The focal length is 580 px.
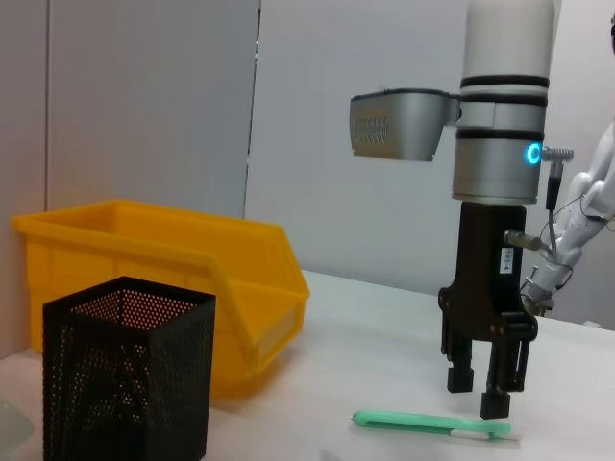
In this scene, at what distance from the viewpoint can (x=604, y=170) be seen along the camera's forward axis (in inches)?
72.84

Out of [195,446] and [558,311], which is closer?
[195,446]

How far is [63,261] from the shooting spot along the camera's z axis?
472 mm

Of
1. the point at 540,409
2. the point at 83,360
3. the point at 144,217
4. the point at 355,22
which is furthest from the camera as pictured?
the point at 355,22

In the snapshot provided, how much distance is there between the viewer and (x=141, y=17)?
0.591m

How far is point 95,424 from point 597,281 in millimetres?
2502

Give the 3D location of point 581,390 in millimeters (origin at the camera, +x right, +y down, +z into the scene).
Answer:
(258, 145, 544)

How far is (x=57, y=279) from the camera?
47.9 cm

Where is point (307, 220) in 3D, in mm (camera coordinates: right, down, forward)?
(10, -19, 864)

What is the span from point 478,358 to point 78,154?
43.4cm

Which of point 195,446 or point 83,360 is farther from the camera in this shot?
point 195,446

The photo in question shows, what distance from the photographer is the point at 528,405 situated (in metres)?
0.505

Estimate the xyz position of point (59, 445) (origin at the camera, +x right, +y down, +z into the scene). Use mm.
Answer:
(-138, 122, 338)

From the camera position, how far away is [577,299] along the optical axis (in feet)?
8.097

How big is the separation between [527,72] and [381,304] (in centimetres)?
41.9

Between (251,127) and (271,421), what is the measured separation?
1.699ft

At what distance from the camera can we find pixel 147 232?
0.584m

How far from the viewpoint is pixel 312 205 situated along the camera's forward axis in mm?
859

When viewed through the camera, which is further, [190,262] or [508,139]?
[190,262]

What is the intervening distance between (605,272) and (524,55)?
2.364m

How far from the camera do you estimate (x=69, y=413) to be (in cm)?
33.1

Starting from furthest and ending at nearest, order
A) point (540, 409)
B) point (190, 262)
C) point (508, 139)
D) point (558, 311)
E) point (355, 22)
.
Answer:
point (558, 311) > point (355, 22) > point (540, 409) > point (190, 262) > point (508, 139)

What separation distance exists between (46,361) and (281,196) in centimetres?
56.5
